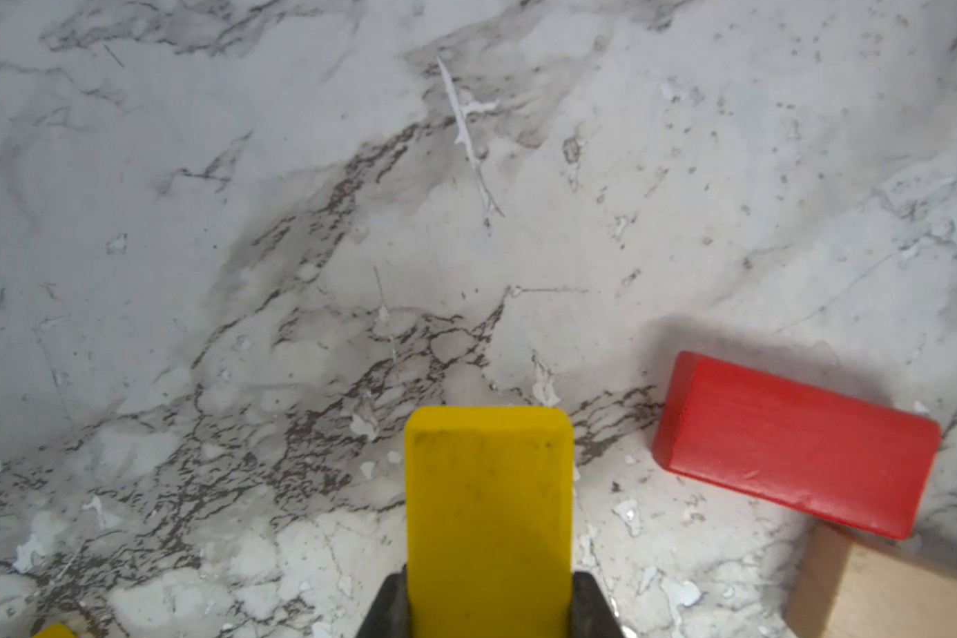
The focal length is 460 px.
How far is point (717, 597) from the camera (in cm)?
13.3
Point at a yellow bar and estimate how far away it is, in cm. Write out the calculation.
Position in the image: (486, 457)
Edges: (408, 571), (569, 571)
Apparent span = 569 - 408 = 161 px
Actual span: about 2.9 cm
Depth = focal length * actual span / apparent span = 460 * 2.9 / 161 = 8.3 cm
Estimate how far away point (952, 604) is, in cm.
11.6
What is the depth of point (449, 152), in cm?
13.6
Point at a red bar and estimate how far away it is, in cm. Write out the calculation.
Position in the image: (831, 454)
Edges: (779, 503), (812, 387)
Apparent span = sqrt((812 - 779)^2 + (503 - 387)^2) = 121 px
Actual span: about 2.9 cm
Depth = focal length * actual span / apparent span = 460 * 2.9 / 121 = 11.0 cm
